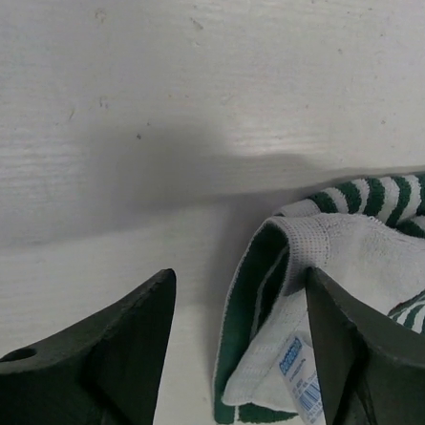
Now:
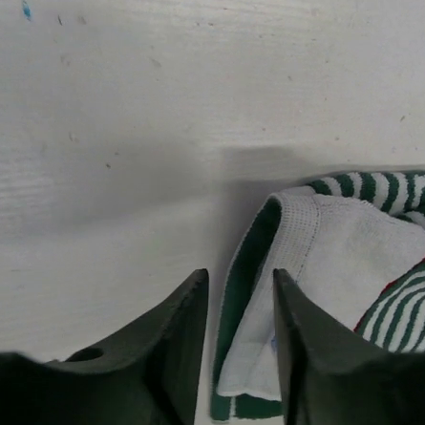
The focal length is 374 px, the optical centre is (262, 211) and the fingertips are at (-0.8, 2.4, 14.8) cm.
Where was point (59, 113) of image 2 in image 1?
[89, 75]
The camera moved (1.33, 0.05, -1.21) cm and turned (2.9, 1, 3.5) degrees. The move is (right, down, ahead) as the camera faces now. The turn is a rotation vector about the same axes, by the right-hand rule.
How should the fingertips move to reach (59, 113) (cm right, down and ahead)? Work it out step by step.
Same point in image 1: (89, 75)
Lens distortion: small
Corrected for the turn = (89, 75) rotated by (-2.9, -1, -3.5) degrees = (77, 106)
Disparity in x = 77 − 59 = 18 px
Pixels from centre = 77 − 262 = -185 px
Depth = (focal length × move right − pixels from centre × move ahead) / disparity = (374 × 1.33 − (-185) × (-1.21)) / 18 = (497.42 − 223.85) / 18 = 273.57 / 18 = 15.2 cm
Right of the camera = (x − centre x) × depth / focal length = (59 − 262) × 15.2 / 374 = -8.3 cm
Down from the camera = (y − centre y) × depth / focal length = (113 − 211) × 15.2 / 374 = -4.0 cm
From the fingertips = (right, down, depth) − fingertips = (-8.3, -4.0, 15.2) − (-0.8, 2.4, 14.8) = (-7.5, -6.4, 0.4) cm
Would closing now pinch that exact spot? no
